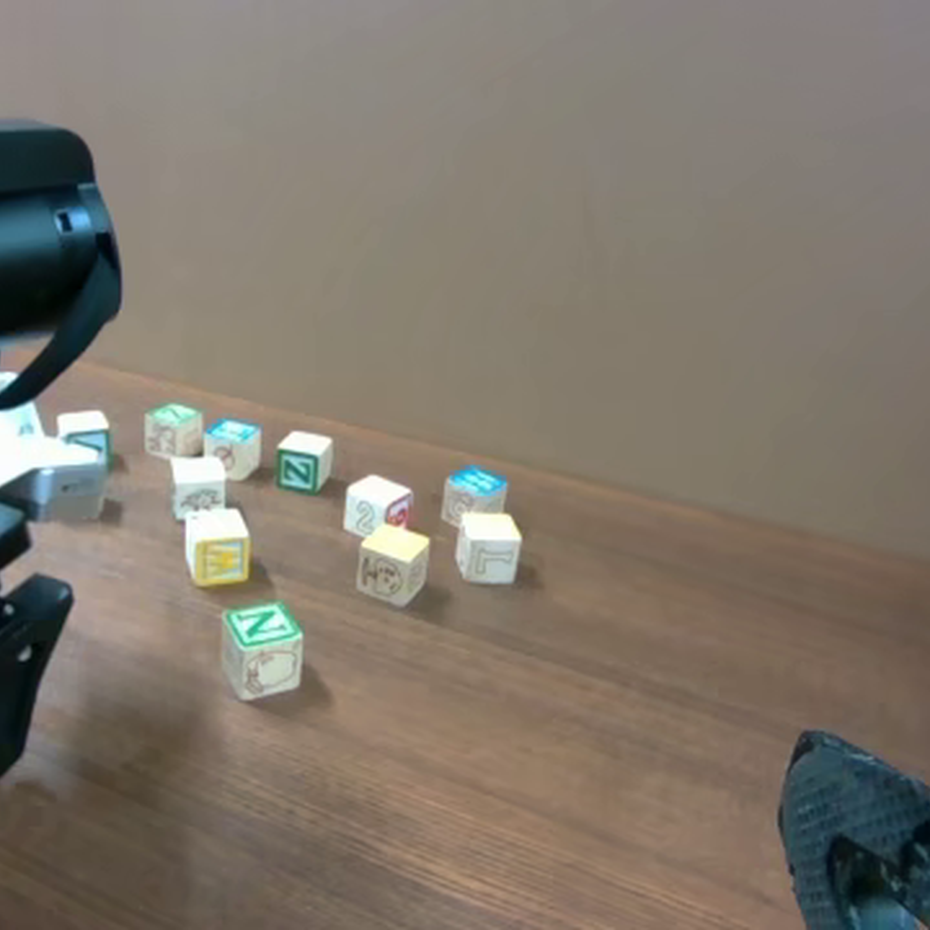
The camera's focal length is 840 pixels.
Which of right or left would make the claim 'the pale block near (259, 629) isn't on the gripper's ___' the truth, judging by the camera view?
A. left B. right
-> B
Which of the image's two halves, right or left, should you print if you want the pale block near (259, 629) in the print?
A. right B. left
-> B
